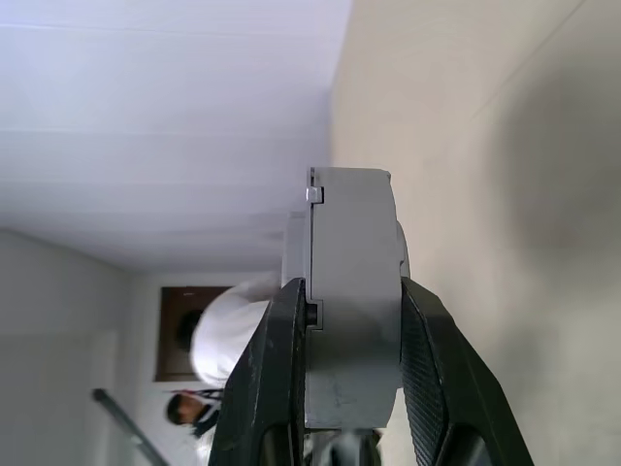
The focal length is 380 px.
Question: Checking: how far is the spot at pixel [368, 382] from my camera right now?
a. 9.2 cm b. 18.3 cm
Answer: a. 9.2 cm

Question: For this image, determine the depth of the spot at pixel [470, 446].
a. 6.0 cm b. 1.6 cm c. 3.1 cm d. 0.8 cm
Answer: a. 6.0 cm

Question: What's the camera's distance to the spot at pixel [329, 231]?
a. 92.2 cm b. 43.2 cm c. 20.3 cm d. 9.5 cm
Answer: d. 9.5 cm

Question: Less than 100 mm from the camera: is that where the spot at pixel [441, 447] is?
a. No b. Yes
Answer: b. Yes

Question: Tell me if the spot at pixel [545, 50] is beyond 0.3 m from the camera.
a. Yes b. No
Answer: b. No

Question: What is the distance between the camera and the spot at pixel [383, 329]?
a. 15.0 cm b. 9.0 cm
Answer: b. 9.0 cm

